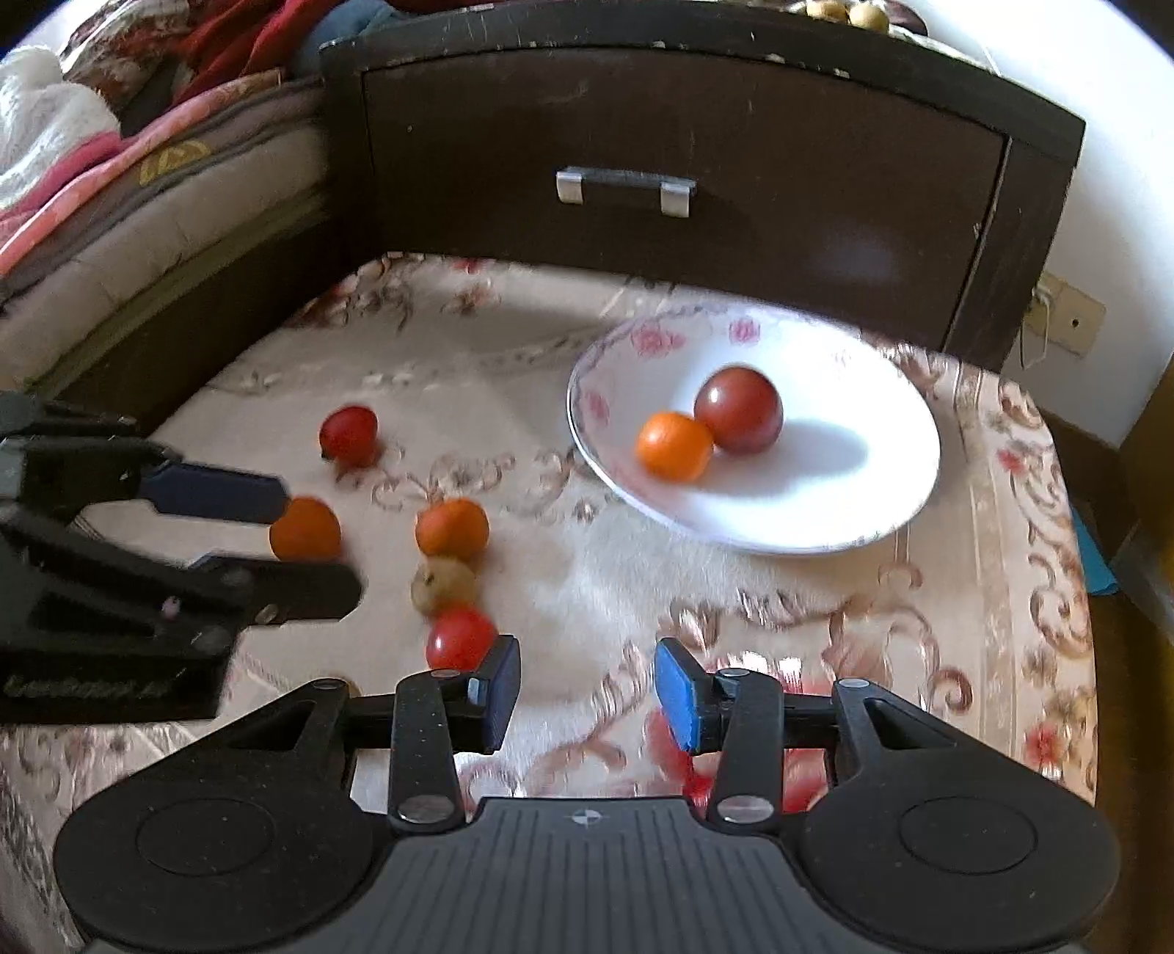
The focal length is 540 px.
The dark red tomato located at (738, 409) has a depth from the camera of 23.6 cm.
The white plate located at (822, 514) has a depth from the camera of 23.2 cm.
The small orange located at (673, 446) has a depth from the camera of 23.5 cm.
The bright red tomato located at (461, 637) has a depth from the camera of 18.5 cm.
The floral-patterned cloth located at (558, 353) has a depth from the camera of 33.6 cm.
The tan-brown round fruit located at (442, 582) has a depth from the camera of 20.3 cm.
